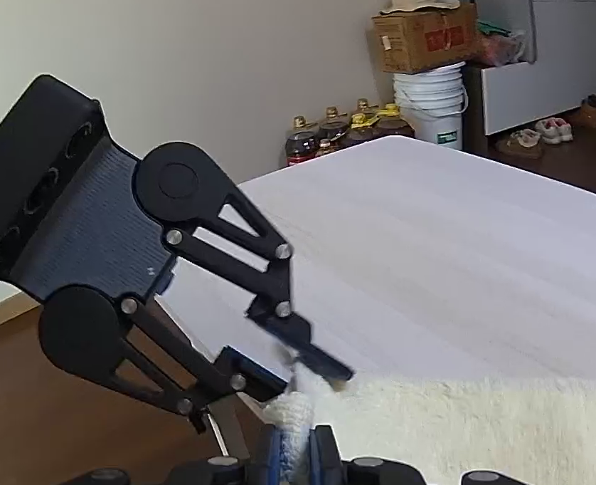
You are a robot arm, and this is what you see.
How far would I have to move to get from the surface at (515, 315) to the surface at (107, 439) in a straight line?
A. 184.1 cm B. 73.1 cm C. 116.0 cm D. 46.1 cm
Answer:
C.
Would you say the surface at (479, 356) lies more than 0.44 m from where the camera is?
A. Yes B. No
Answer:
B.
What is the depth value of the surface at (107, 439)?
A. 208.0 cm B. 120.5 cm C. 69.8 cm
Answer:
B.
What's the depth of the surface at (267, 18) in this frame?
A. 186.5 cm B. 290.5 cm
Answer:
A.
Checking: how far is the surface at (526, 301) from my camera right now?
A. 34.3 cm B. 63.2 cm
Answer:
A.
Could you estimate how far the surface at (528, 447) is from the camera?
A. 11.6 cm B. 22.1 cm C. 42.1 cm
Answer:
B.
